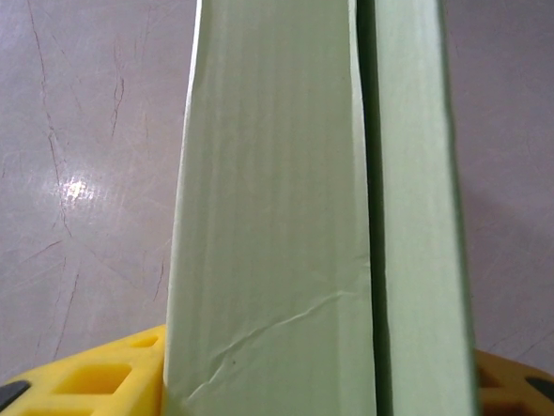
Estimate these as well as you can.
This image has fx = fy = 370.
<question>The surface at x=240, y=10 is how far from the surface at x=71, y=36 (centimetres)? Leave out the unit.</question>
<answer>16.4</answer>
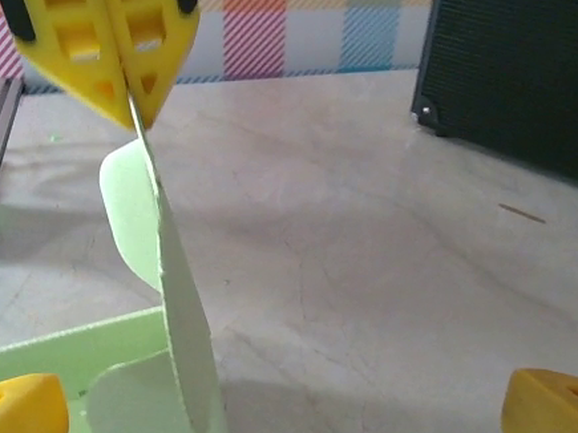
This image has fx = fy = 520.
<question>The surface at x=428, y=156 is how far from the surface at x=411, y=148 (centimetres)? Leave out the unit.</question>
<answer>2.2</answer>
